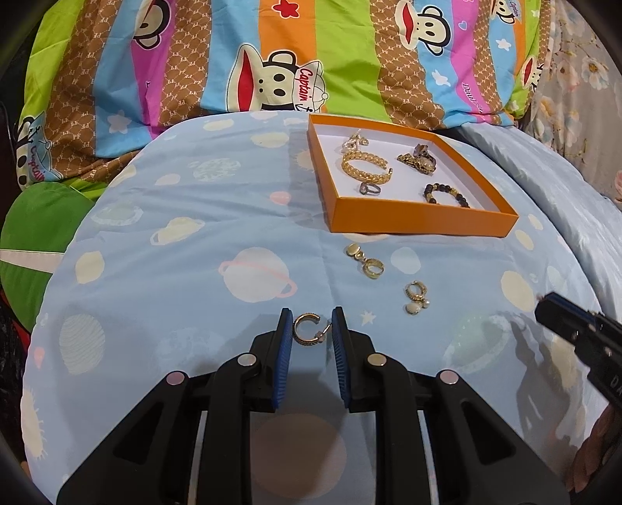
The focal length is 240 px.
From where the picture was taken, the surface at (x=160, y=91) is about 37 cm away.
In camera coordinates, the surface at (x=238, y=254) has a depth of 16 cm.
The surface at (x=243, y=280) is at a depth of 15 cm.
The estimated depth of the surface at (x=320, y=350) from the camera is 12 cm.
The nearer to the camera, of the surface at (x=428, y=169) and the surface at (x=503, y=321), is the surface at (x=503, y=321).
